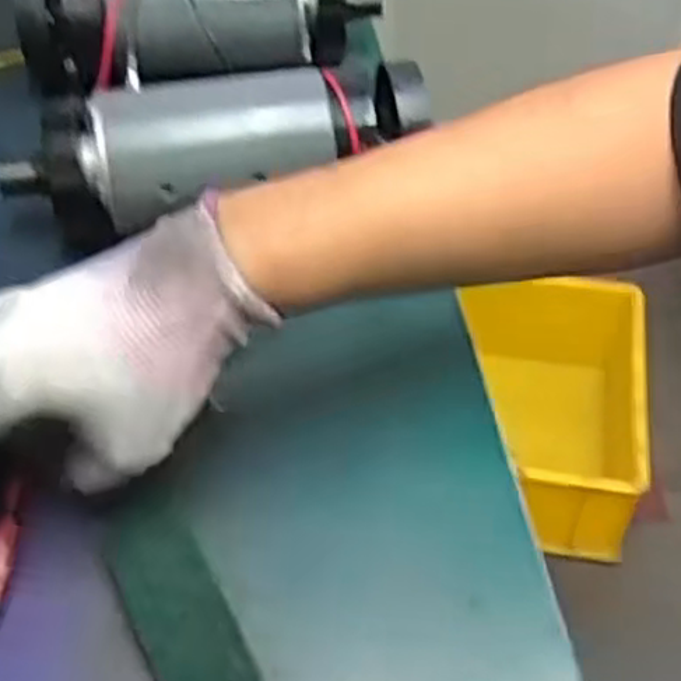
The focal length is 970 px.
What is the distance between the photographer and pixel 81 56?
25.33 inches

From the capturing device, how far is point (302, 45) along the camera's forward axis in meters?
0.652

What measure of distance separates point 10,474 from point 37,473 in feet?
0.039

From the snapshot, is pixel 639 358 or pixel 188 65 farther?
pixel 639 358

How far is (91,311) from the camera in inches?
15.03

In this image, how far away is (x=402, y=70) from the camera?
0.544 meters

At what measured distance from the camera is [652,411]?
124.2cm

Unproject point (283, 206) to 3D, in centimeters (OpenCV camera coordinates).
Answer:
(-2.3, -5.4, 39.1)

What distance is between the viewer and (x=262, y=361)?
1.594 ft

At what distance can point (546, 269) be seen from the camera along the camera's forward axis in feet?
1.412

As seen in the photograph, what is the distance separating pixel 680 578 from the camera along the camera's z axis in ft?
4.108

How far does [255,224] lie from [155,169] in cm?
15.8

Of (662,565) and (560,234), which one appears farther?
(662,565)

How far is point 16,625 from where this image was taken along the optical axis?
0.411m

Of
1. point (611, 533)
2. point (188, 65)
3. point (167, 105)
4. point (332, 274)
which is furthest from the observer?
point (611, 533)

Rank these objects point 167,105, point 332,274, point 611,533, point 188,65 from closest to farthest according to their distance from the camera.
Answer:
1. point 332,274
2. point 167,105
3. point 188,65
4. point 611,533

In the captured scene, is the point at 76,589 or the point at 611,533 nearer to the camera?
the point at 76,589

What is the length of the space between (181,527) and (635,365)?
918 mm

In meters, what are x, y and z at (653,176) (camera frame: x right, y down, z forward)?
(0.129, -0.067, 0.392)

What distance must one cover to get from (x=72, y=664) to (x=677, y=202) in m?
0.309

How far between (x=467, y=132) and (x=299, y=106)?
6.08 inches

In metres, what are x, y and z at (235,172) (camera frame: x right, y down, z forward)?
(-0.057, -0.092, 0.536)

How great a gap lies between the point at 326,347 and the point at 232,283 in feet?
0.457
